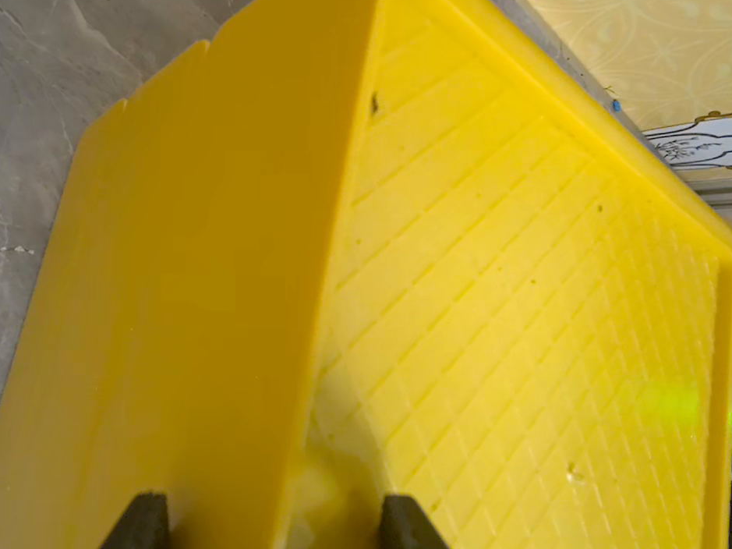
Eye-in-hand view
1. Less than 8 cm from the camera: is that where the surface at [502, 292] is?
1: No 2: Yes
1
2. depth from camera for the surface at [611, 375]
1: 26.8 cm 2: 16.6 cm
2
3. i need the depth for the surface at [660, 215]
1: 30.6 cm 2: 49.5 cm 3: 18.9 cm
3
